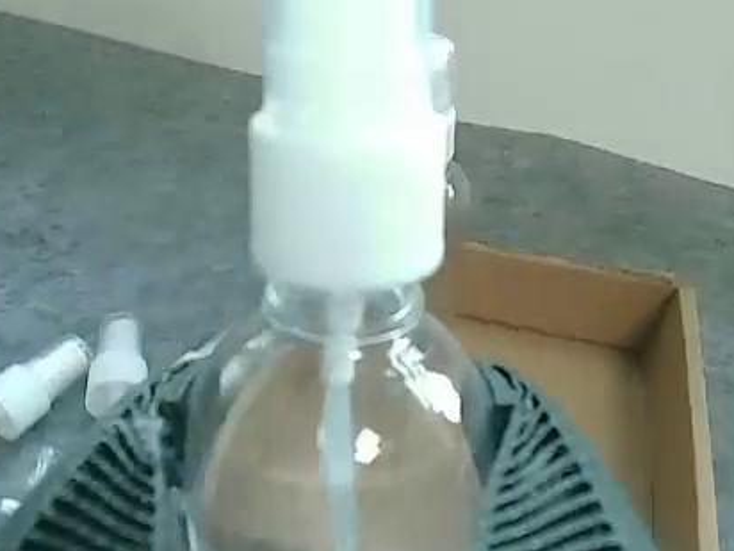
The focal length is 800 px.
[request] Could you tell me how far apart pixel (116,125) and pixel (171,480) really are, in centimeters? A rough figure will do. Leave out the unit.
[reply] 41
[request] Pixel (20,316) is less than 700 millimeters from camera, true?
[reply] Yes.
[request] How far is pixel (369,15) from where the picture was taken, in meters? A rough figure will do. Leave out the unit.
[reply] 0.08
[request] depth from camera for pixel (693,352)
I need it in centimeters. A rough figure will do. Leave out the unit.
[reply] 30
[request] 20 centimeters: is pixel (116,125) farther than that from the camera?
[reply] Yes.
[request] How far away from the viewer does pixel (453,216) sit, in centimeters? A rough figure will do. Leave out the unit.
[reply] 28
